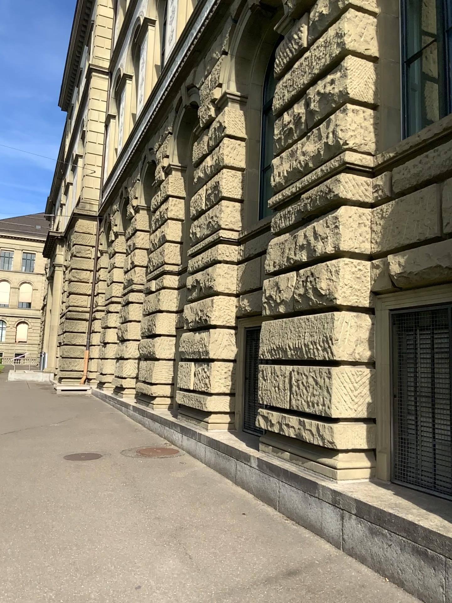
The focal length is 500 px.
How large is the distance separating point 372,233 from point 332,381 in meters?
1.43

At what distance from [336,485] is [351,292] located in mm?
1687

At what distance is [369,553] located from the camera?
3658 mm

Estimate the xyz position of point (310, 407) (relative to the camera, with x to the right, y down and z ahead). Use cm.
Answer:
(83, 109, 486)

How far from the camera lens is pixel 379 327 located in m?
4.68

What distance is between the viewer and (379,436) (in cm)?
454

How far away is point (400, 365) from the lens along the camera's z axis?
4.54 metres

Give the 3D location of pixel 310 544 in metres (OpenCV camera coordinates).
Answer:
(0.70, 2.03, 4.08)

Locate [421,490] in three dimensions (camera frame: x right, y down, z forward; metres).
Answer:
(1.65, 1.64, 4.22)

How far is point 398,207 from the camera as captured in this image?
4.51 meters

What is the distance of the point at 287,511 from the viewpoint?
185 inches

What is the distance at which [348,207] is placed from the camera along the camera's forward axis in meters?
4.78

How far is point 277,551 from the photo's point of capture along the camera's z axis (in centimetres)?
395

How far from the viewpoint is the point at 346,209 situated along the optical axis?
478 cm
